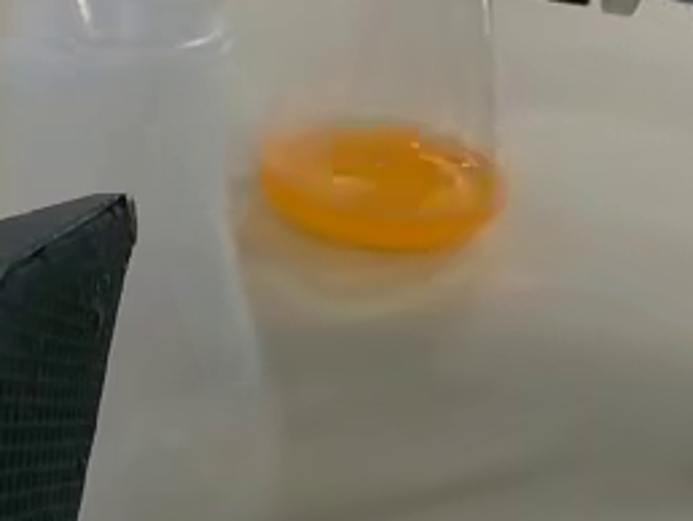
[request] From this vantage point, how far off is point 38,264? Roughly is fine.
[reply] around 8 centimeters
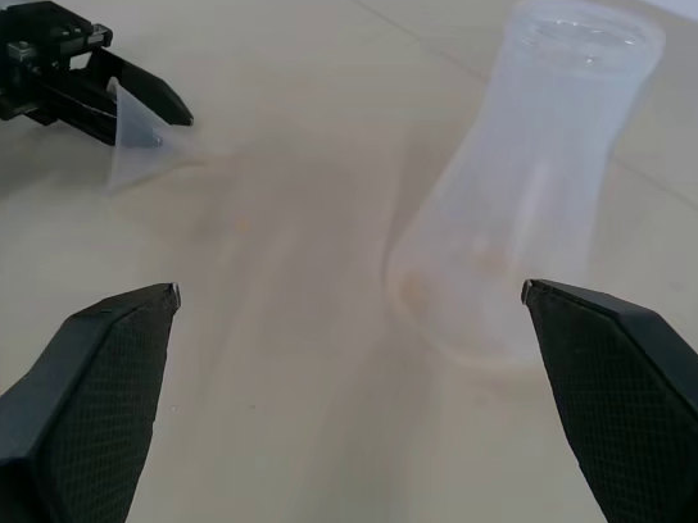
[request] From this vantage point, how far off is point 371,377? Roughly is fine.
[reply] around 21 centimeters
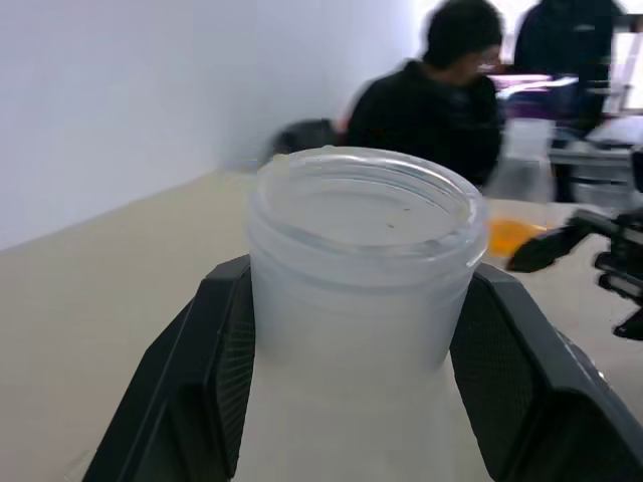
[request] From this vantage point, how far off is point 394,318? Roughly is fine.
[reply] around 7 centimeters
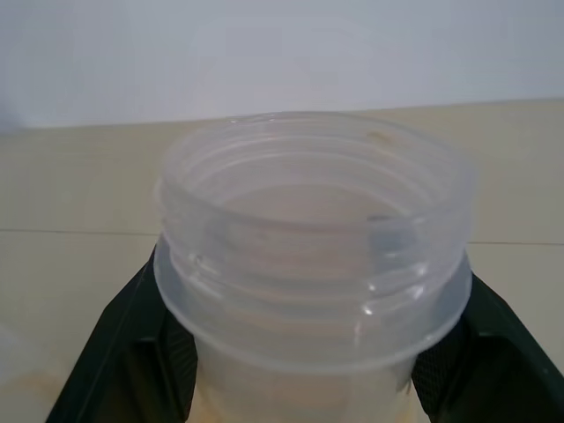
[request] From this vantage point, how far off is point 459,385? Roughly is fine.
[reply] around 7 centimeters
